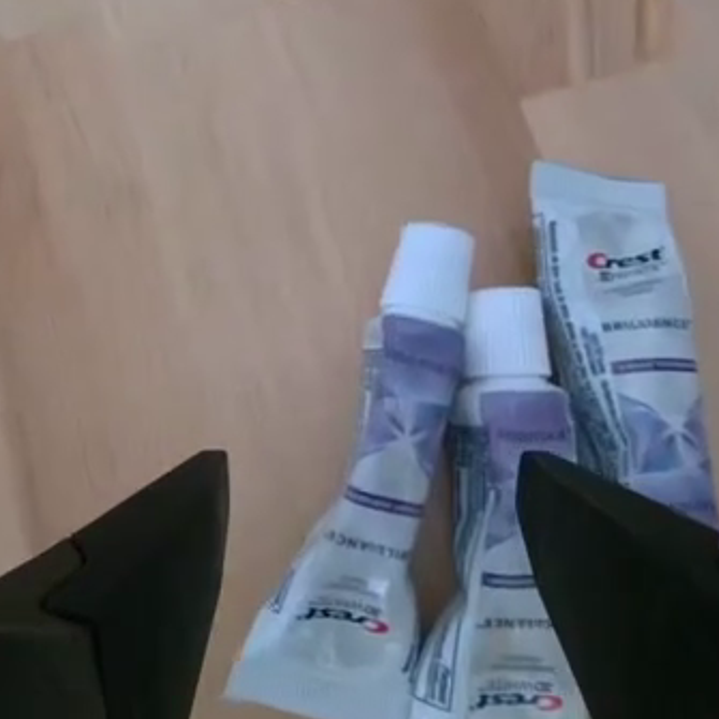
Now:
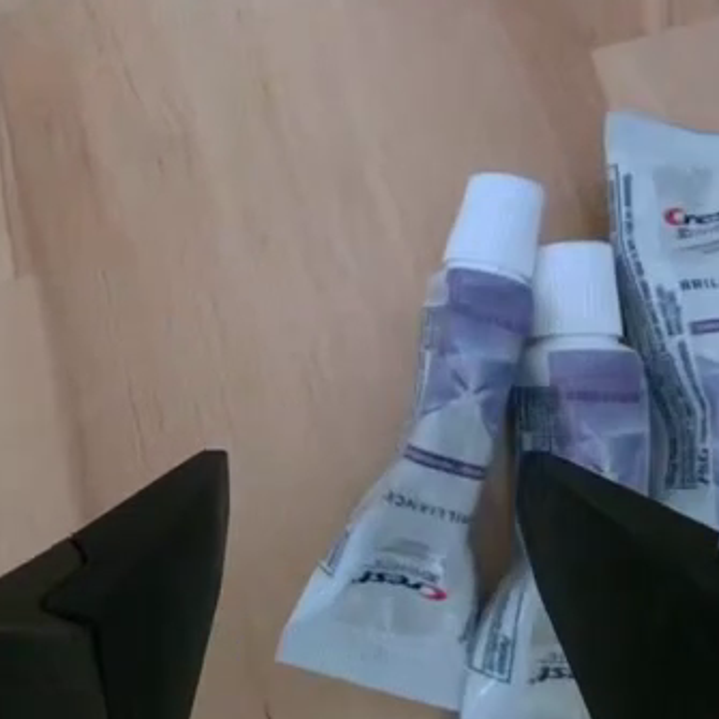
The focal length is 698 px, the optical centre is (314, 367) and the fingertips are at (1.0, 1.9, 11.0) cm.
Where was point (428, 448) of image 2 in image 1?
[366, 489]
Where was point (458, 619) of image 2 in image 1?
[400, 651]
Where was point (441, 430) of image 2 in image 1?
[378, 471]
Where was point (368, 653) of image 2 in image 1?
[314, 686]
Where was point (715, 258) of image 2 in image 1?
[635, 300]
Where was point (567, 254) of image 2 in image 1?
[497, 299]
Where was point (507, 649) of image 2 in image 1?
[447, 678]
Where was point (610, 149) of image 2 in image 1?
[536, 197]
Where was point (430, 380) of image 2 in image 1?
[369, 422]
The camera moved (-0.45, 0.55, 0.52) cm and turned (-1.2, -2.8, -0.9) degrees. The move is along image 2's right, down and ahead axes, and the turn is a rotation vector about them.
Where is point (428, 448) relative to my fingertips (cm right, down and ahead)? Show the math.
Match in image 1: (366, 489)
Lens distortion: small
Without the rotation = (366, 489) rotated by (1.2, 2.8, 0.9) degrees = (398, 476)
Parallax in x = 398 − 428 = -30 px
Pixels from centre = 398 − 314 = 84 px
Depth = (focal length × move right − pixels from centre × move ahead) ÷ parallax = (698 × (-0.45) − 84 × 0.52) ÷ (-30) = (-314.1 − 43.68) ÷ (-30) = -357.78 ÷ (-30) = 11.9 cm
Right of the camera = (x − centre x) × depth ÷ focal length = (428 − 314) × 11.9 ÷ 698 = 1.9 cm
Down from the camera = (y − centre y) × depth ÷ focal length = (448 − 367) × 11.9 ÷ 698 = 1.4 cm
From the fingertips = (right, down, depth) − fingertips = (1.9, 1.4, 11.9) − (1.0, 1.9, 11.0) = (0.9, -0.5, 0.9) cm
Between the fingers? maybe
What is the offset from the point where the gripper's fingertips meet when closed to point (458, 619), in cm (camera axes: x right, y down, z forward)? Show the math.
Match in image 1: (400, 651)
Lens distortion: small
Without the rotation = (400, 651) rotated by (1.2, 2.8, 0.9) degrees = (430, 638)
Parallax in x = 430 − 458 = -28 px
Pixels from centre = 430 − 314 = 116 px
Depth = (focal length × move right − pixels from centre × move ahead) ÷ parallax = (698 × (-0.45) − 116 × 0.52) ÷ (-28) = (-314.1 − 60.32) ÷ (-28) = -374.42 ÷ (-28) = 13.4 cm
Right of the camera = (x − centre x) × depth ÷ focal length = (458 − 314) × 13.4 ÷ 698 = 2.8 cm
Down from the camera = (y − centre y) × depth ÷ focal length = (619 − 367) × 13.4 ÷ 698 = 4.8 cm
From the fingertips = (right, down, depth) − fingertips = (2.8, 4.8, 13.4) − (1.0, 1.9, 11.0) = (1.8, 2.9, 2.4) cm
Between the fingers? no
